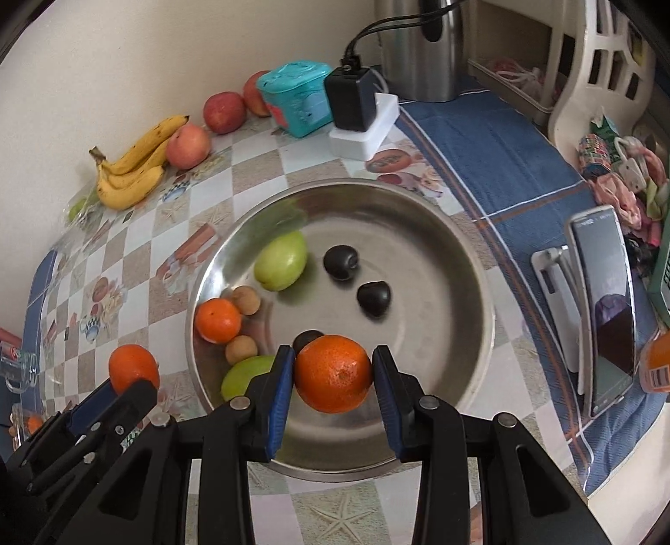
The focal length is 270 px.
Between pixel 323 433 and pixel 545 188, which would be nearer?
pixel 323 433

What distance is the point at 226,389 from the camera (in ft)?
0.52

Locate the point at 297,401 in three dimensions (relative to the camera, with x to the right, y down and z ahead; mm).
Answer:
(-28, 96, 181)

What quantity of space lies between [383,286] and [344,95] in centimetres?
18.3

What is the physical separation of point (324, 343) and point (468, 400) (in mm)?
98

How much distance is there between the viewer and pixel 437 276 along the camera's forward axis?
7.67 inches

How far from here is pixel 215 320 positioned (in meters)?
0.18

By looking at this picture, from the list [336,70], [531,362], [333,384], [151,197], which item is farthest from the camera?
[151,197]

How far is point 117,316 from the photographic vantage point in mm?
255

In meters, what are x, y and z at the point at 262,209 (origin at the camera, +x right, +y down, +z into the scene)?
(-0.064, -0.056, 0.226)

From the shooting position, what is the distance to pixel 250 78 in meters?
0.32

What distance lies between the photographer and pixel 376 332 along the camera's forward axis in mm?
193

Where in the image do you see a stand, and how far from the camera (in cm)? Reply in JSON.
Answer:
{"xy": [558, 305], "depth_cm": 16.4}

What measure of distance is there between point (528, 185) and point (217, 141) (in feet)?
1.43

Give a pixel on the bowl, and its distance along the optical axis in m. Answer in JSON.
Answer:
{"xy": [475, 290], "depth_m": 0.163}

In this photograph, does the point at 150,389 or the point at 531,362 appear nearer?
the point at 150,389

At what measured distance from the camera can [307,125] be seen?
0.973ft

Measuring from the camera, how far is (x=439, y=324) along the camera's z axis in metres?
0.18

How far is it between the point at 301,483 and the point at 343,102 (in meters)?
0.33
